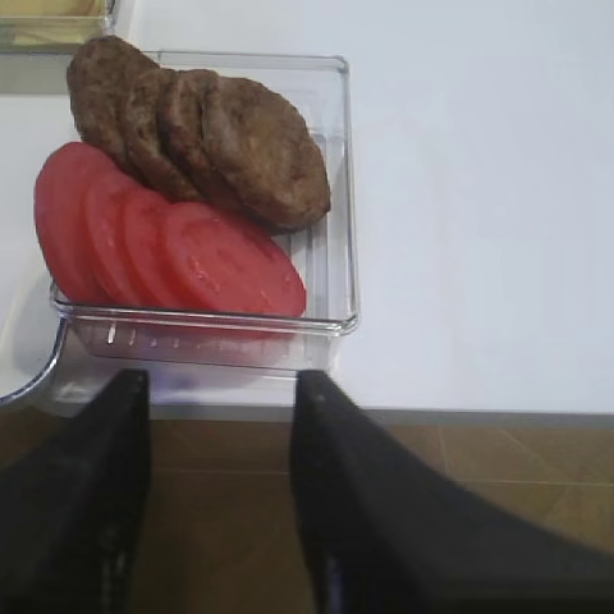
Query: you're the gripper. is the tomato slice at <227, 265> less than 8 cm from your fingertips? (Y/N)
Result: N
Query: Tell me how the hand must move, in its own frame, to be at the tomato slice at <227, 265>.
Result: 0.3 cm to the right, 3.2 cm down and 17.7 cm forward
